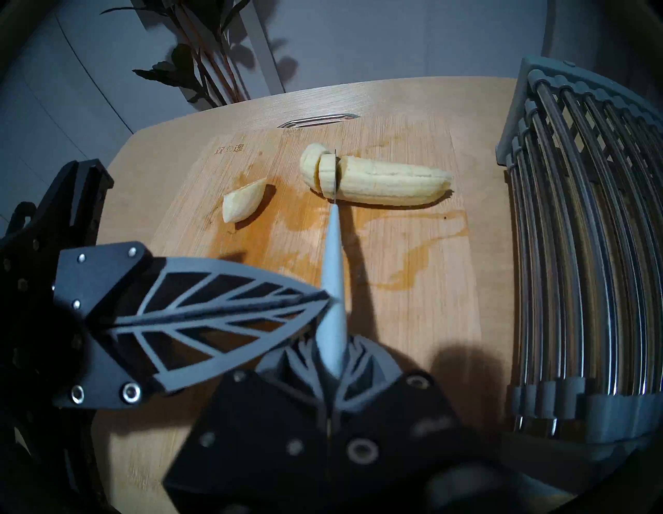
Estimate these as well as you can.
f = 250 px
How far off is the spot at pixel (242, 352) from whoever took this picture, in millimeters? The depth is 76 millimeters.
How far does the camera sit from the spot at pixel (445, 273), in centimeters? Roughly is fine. Its depth is about 15 centimeters.
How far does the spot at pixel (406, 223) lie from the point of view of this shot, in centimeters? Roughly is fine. I'd estimate 17 centimeters.
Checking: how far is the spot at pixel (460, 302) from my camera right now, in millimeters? 136 millimeters from the camera.
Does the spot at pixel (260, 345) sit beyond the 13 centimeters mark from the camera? No.
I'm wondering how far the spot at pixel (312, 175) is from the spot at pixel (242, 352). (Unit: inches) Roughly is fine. My estimate is 5 inches.
